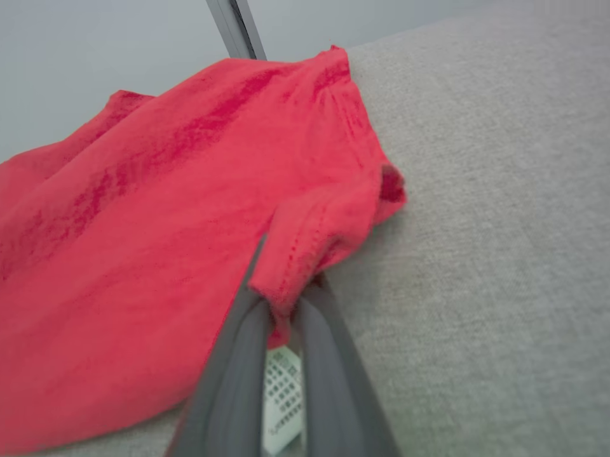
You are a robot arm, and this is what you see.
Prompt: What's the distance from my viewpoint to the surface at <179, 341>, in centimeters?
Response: approximately 12.2 centimeters

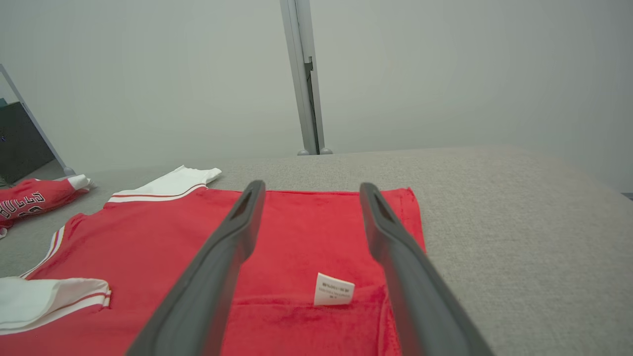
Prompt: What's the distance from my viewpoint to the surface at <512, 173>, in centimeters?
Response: approximately 31.5 centimeters

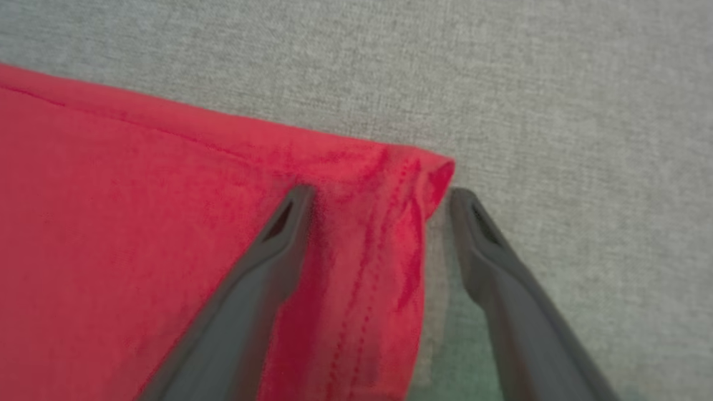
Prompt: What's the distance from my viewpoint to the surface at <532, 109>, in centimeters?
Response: approximately 10.4 centimeters

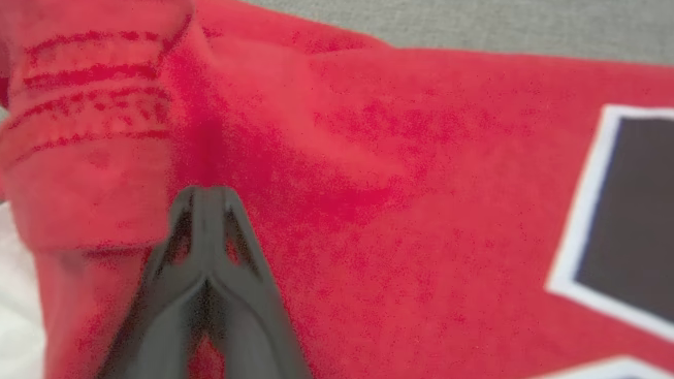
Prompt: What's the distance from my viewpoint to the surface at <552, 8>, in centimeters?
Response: approximately 17.3 centimeters

